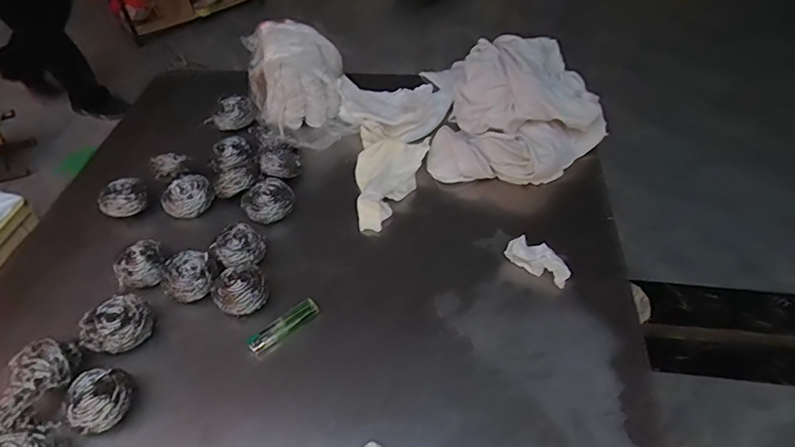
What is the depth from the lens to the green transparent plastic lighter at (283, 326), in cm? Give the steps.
Edge pixels: (249, 349), (316, 302)
Physical size across the line of sight ≈ 9.3 cm
Size in the image = sqrt((316 - 249)^2 + (349 - 302)^2) = 82 px
Focal length ≈ 500 px
Distance = focal length * physical size / size in the image = 500 * 9.3 / 82 = 56.7 cm
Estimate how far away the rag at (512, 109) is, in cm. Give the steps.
Edge pixels: (433, 136), (606, 135)
Physical size across the line of sight ≈ 27.1 cm
Size in the image = sqrt((606 - 433)^2 + (136 - 135)^2) = 173 px
Distance = focal length * physical size / size in the image = 500 * 27.1 / 173 = 78.3 cm
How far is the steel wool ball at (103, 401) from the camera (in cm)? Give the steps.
Edge pixels: (64, 401), (131, 401)
Physical size across the line of sight ≈ 6.7 cm
Size in the image = 131 - 64 = 67 px
Distance = focal length * physical size / size in the image = 500 * 6.7 / 67 = 50.0 cm
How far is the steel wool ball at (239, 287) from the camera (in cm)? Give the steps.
Edge pixels: (210, 292), (269, 292)
Physical size across the line of sight ≈ 6.9 cm
Size in the image = 269 - 210 = 59 px
Distance = focal length * physical size / size in the image = 500 * 6.9 / 59 = 58.5 cm
